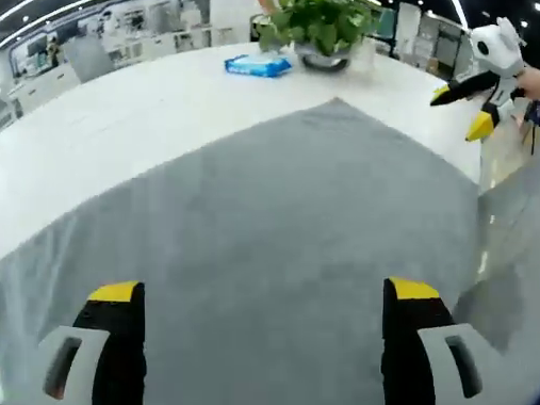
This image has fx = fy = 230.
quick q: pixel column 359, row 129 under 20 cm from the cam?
no
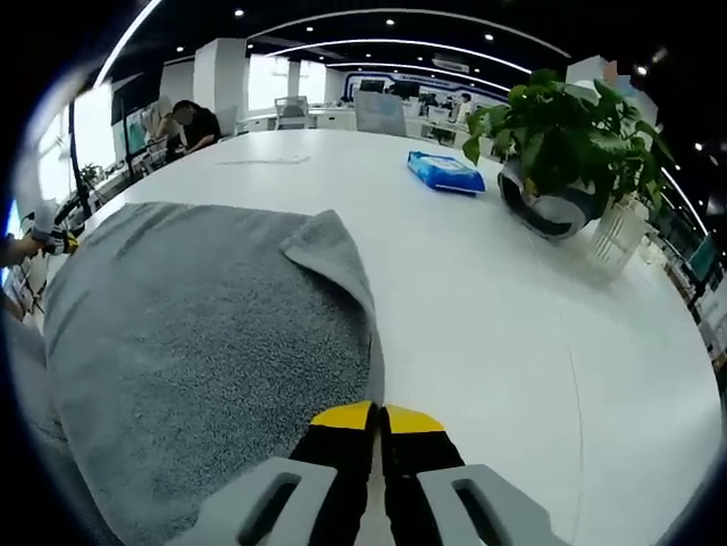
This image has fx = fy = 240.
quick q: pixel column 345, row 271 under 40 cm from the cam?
yes
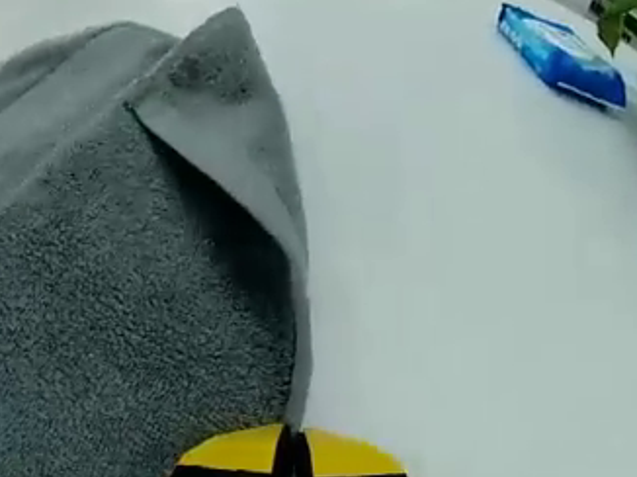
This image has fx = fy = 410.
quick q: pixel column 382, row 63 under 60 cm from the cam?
yes
